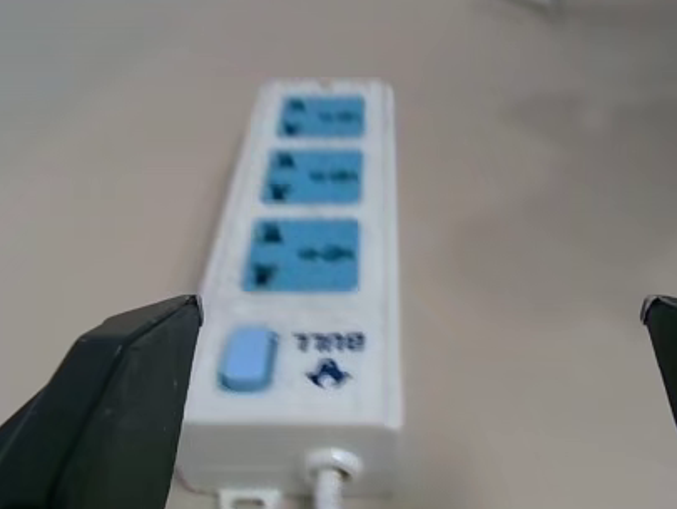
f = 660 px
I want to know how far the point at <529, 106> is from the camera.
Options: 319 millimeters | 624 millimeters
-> 319 millimeters
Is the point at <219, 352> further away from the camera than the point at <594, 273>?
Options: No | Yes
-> No
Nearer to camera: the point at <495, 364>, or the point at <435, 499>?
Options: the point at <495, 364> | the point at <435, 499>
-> the point at <435, 499>
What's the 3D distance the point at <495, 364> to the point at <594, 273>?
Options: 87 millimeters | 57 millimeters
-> 57 millimeters
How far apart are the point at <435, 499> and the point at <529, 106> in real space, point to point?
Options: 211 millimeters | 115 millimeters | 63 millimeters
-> 211 millimeters
